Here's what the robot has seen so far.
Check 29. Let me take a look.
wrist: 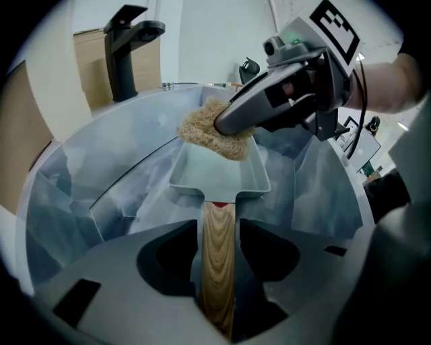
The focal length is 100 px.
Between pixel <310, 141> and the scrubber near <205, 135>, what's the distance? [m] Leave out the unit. 0.277
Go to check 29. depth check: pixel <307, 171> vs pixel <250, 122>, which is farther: pixel <307, 171>
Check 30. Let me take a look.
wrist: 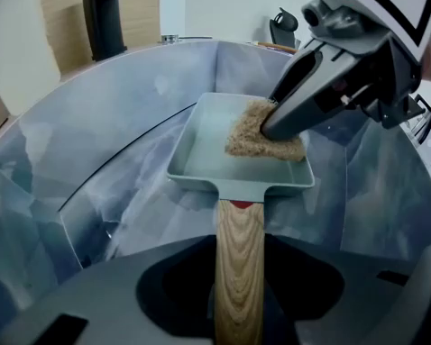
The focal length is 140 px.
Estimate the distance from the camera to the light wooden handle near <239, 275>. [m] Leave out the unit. 0.073
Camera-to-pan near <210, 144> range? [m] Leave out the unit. 0.212
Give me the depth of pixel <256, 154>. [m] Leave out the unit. 0.136
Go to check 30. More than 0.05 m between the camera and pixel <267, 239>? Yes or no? Yes
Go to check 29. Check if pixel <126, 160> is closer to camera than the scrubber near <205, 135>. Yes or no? No
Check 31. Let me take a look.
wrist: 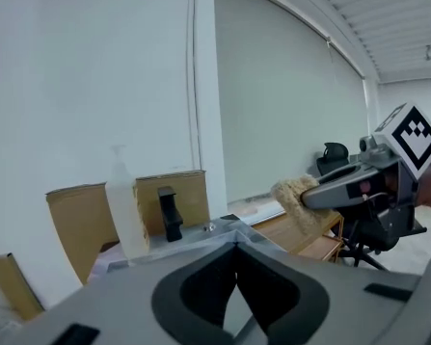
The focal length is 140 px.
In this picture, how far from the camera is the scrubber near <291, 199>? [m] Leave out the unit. 0.174
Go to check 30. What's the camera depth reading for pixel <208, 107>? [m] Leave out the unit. 0.259
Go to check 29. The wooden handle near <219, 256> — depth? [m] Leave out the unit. 0.074
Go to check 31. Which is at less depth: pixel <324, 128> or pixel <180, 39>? pixel <180, 39>
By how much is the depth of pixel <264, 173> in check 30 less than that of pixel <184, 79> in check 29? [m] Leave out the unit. 0.361
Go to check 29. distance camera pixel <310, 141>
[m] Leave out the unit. 0.206
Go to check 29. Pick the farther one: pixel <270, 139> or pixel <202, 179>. pixel <270, 139>
